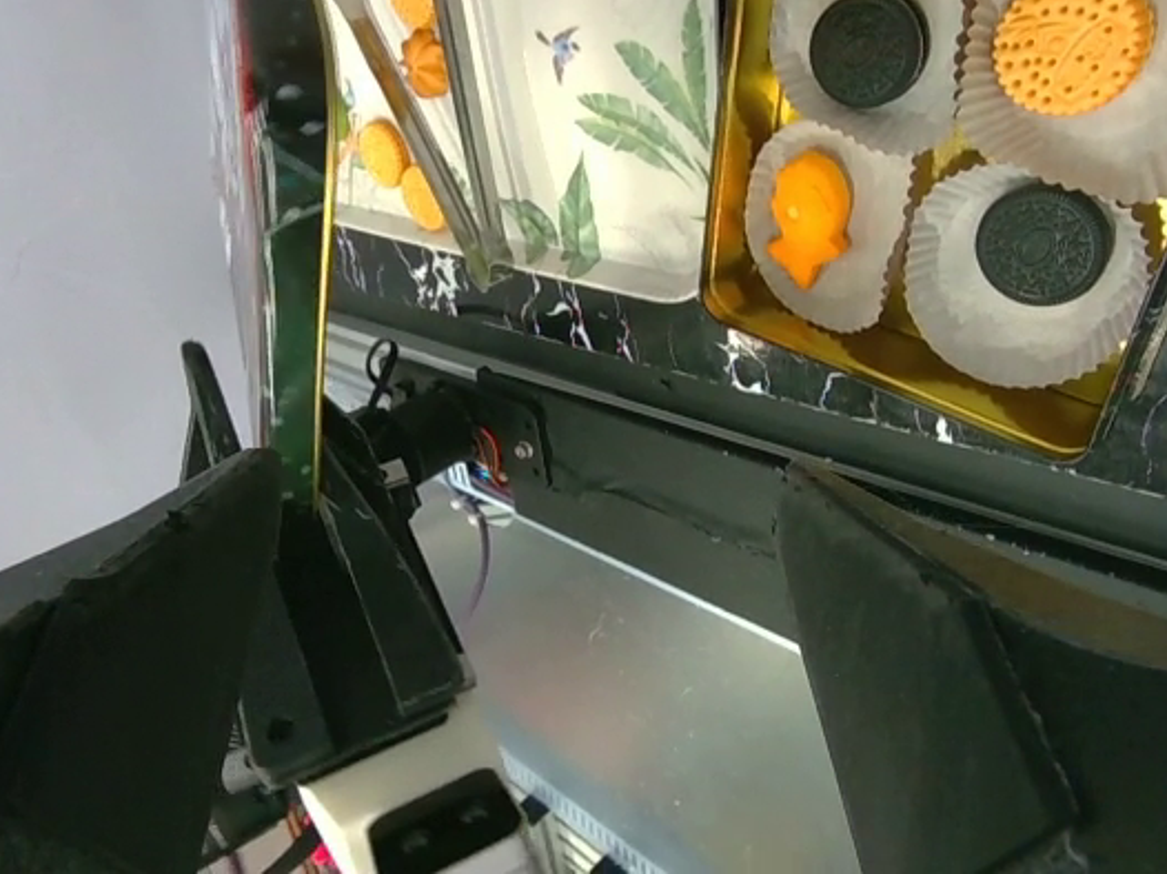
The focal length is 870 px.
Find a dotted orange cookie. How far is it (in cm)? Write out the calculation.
Pixel: (1074, 36)
Endpoints: (1011, 9), (1138, 72)
Apparent size = sqrt((1138 - 1011)^2 + (72 - 9)^2) = 142 px
Actual size ≈ 4.5 cm
Depth = focal length * actual size / apparent size = 870 * 4.5 / 142 = 27.6 cm
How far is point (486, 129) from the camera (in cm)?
53.5
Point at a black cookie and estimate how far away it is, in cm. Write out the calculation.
Pixel: (870, 36)
Endpoints: (810, 47), (926, 47)
Apparent size = 926 - 810 = 116 px
Actual size ≈ 4.5 cm
Depth = focal length * actual size / apparent size = 870 * 4.5 / 116 = 33.8 cm
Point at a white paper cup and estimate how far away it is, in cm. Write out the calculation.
Pixel: (841, 302)
Endpoints: (796, 314), (845, 137)
Apparent size = sqrt((845 - 796)^2 + (314 - 137)^2) = 184 px
Actual size ≈ 8.4 cm
Depth = focal length * actual size / apparent size = 870 * 8.4 / 184 = 39.7 cm
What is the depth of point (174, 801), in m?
0.107
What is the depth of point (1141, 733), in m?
0.059
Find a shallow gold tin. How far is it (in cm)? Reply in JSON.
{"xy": [1054, 420], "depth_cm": 31.5}
